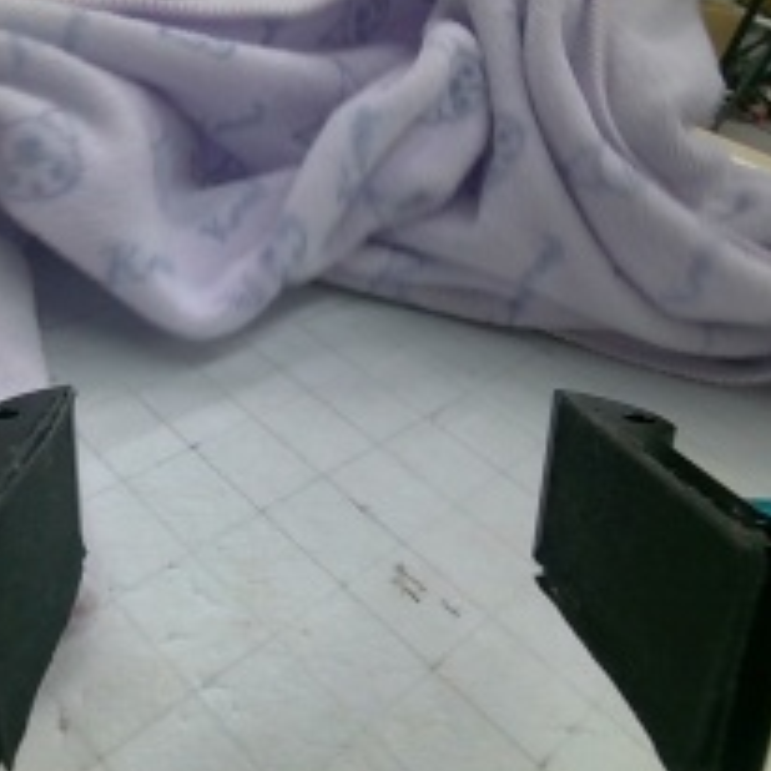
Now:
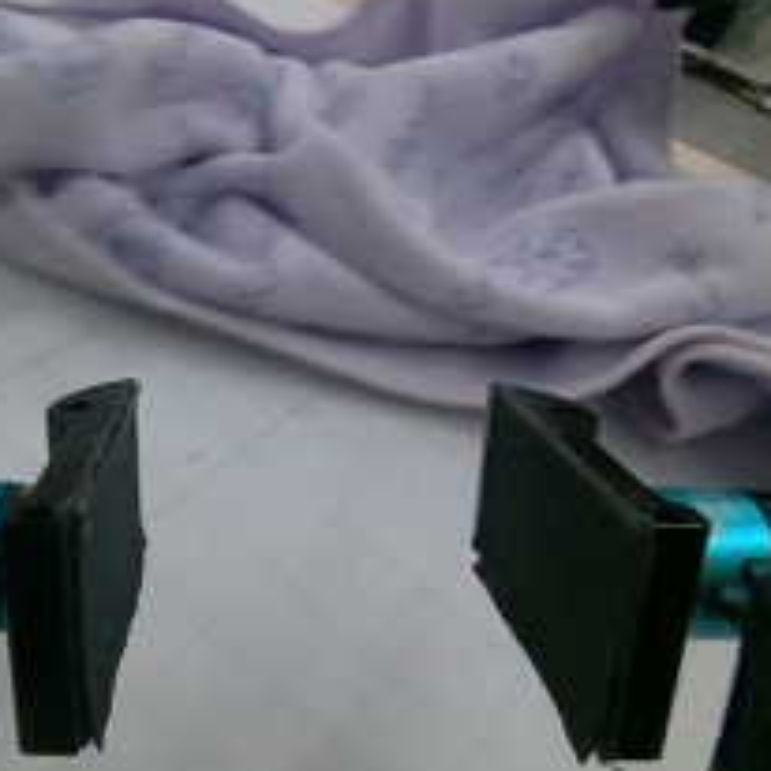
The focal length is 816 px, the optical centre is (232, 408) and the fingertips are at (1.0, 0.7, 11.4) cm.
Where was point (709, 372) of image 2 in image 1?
out of view
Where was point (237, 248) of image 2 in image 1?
[505, 261]
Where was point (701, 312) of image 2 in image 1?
out of view
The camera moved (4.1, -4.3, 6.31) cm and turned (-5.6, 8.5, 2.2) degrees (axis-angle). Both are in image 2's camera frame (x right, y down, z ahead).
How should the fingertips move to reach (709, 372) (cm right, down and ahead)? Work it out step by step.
In image 1: out of view, so can't triangulate
Depth ≈ 19.8 cm
Right of the camera = (x − centre x) × depth / focal length = (709 − 232) × 19.8 / 816 = 11.6 cm
Down from the camera = (y − centre y) × depth / focal length = (372 − 408) × 19.8 / 816 = -0.9 cm
Offset = (right, down, depth) − fingertips = (11.6, -0.9, 19.8) − (1.0, 0.7, 11.4) = (10.6, -1.6, 8.4) cm
If I closed now, would that point be between the fingertips? no
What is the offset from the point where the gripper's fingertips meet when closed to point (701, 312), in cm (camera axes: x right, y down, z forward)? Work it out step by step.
In image 1: out of view, so can't triangulate
Depth ≈ 19.5 cm
Right of the camera = (x − centre x) × depth / focal length = (701 − 232) × 19.5 / 816 = 11.2 cm
Down from the camera = (y − centre y) × depth / focal length = (312 − 408) × 19.5 / 816 = -2.3 cm
Offset = (right, down, depth) − fingertips = (11.2, -2.3, 19.5) − (1.0, 0.7, 11.4) = (10.2, -3.0, 8.1) cm
If I closed now, would that point be between the fingertips? no
